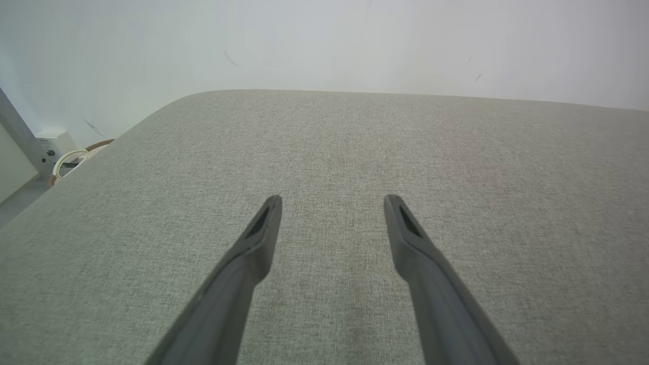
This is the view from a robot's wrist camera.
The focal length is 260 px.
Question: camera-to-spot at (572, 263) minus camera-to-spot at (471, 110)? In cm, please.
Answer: -16.8

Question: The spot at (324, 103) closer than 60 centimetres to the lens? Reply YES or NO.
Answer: YES

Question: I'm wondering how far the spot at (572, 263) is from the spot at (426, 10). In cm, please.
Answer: 48.2

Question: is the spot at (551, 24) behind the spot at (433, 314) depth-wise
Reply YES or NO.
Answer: YES

